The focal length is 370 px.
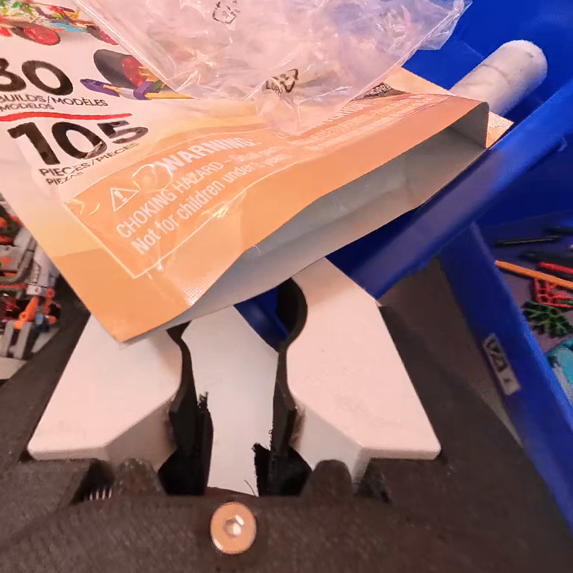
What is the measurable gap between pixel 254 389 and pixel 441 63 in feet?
0.91

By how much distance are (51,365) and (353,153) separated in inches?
3.58

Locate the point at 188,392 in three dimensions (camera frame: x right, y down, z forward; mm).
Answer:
(-20, 21, 74)

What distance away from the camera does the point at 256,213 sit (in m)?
0.08

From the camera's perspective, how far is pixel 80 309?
334mm

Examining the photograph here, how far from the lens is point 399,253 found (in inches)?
5.71

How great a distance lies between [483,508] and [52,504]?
0.208 feet

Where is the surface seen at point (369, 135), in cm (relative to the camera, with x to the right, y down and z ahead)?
(2.4, -4.5, 11.3)

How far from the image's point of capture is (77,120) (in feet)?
0.32

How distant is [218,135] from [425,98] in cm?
8.7

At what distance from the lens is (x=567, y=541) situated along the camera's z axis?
59 millimetres

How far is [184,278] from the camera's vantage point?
2.90 inches

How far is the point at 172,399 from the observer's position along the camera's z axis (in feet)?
0.23

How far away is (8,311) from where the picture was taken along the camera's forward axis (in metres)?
0.35

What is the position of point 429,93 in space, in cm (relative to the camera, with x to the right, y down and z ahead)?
(5.6, -7.9, 15.7)

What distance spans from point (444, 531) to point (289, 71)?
153 mm

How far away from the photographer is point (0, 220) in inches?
11.63
